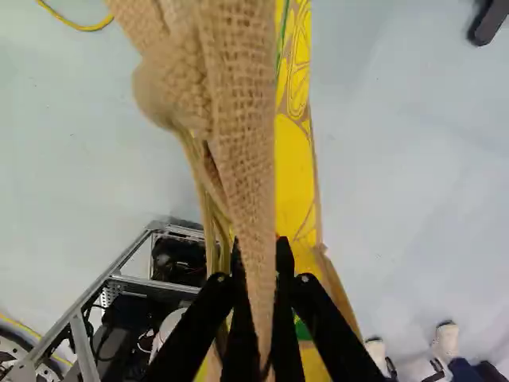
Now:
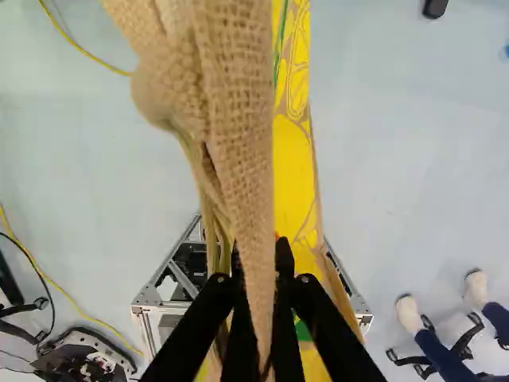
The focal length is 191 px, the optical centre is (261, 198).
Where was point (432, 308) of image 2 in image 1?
[398, 352]
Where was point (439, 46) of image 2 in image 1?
[474, 79]
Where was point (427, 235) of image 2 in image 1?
[411, 282]
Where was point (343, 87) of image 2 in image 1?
[357, 102]
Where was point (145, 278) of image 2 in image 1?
[78, 288]
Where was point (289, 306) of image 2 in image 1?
on the gripper
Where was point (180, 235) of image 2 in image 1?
[126, 244]
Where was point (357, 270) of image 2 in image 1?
hidden
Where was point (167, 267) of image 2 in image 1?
[64, 328]
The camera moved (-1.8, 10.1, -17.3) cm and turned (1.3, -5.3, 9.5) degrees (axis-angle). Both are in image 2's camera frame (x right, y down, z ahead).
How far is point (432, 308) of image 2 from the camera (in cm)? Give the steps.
Same point in image 1: (398, 352)
Lens distortion: small
Without the rotation = (398, 352) rotated by (-1.3, 5.3, -9.5) degrees = (457, 344)
Shift in y = 344 − 308 = 36 px
Pixels from centre = 344 − 198 = 146 px
Depth = (focal length × move down − pixels from centre × move ahead) ÷ shift = (191 × 10.1 − 146 × (-17.3)) ÷ 36 = (1929.1 − (-2525.8)) ÷ 36 = 4454.9 ÷ 36 = 123.7 cm
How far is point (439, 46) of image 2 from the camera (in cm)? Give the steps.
Same point in image 1: (474, 79)
Lens distortion: too large to triangulate
Estimated depth ≈ 70.4 cm
